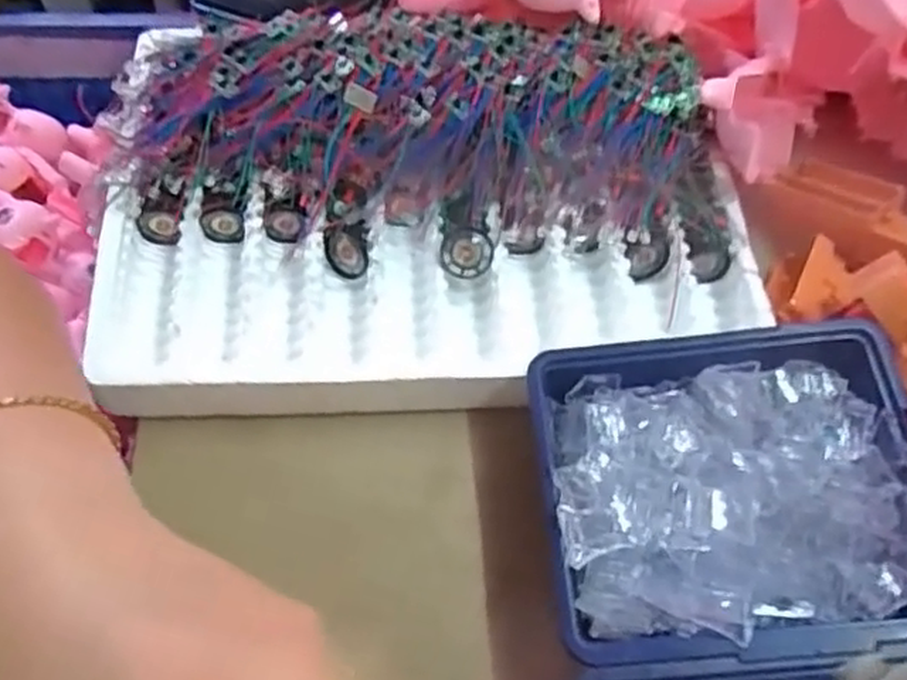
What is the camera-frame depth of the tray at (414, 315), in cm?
46.3
